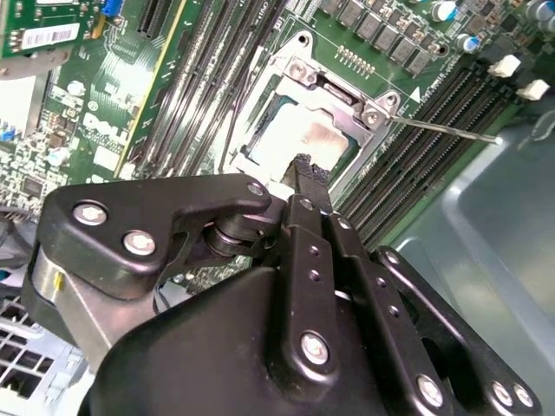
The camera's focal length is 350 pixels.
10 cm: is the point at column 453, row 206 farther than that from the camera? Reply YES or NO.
YES

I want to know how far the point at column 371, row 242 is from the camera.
22.9 cm from the camera.

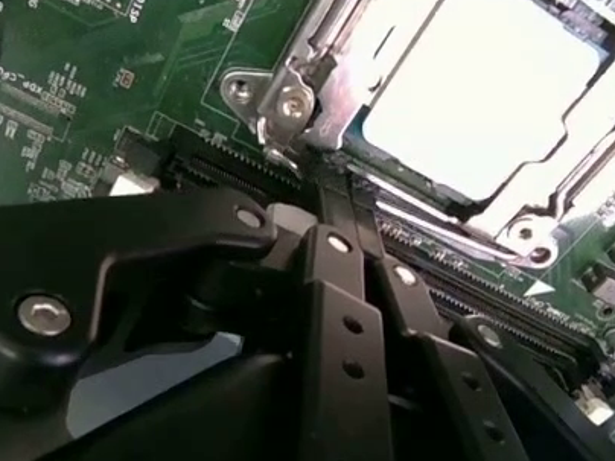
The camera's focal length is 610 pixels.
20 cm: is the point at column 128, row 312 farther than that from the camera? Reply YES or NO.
NO

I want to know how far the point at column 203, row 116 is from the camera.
14.9 cm from the camera.

